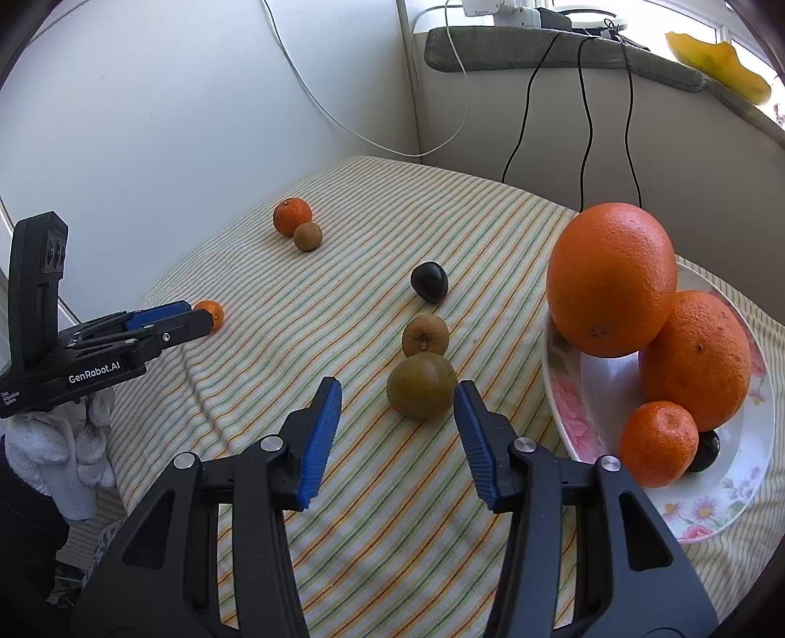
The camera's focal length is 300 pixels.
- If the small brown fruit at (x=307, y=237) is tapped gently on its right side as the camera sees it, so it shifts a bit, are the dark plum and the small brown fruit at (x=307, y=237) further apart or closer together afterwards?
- further apart
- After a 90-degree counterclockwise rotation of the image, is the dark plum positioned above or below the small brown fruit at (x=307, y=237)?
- above
